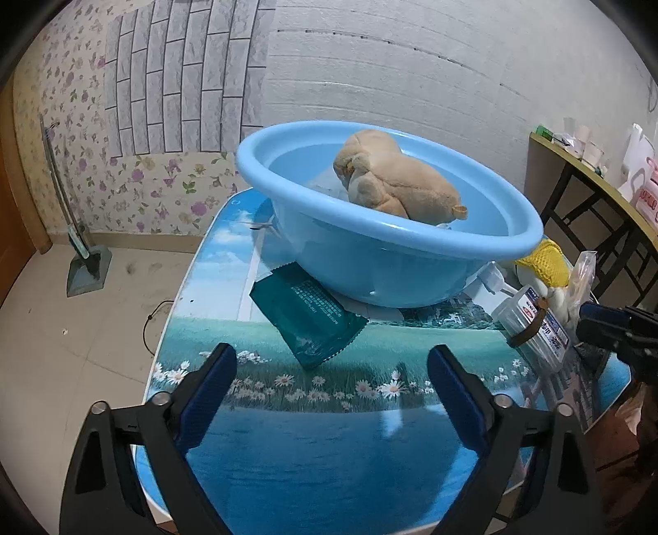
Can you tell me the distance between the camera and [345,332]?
0.16 meters

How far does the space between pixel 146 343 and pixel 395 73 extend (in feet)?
3.73

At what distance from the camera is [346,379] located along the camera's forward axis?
0.14 metres

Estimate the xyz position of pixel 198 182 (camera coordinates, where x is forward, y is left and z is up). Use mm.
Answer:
(762, 470, 328)

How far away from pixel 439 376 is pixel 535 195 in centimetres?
108.9

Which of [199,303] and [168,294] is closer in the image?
[199,303]

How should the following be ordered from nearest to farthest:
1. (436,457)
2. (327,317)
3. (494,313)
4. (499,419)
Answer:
(499,419), (436,457), (327,317), (494,313)

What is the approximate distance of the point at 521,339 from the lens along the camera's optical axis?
15.9cm

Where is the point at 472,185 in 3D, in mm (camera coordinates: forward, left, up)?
(237, -159, 101)

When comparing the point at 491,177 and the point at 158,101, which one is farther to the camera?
the point at 158,101

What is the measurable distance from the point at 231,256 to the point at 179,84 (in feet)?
2.42

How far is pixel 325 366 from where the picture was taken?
0.492 feet

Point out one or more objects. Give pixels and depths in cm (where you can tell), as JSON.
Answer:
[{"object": "light-blue plastic basin", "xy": [386, 243]}, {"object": "scenery-printed table", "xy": [313, 445], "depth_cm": 11.4}, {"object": "tan plush toy", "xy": [390, 177], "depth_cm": 11.3}, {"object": "dark teal sachet", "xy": [309, 317], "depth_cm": 16.6}]

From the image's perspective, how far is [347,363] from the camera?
0.15 meters

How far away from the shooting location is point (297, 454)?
0.11 m

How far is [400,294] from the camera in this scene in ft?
0.52

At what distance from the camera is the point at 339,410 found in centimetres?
13.0

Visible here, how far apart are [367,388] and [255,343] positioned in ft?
0.25
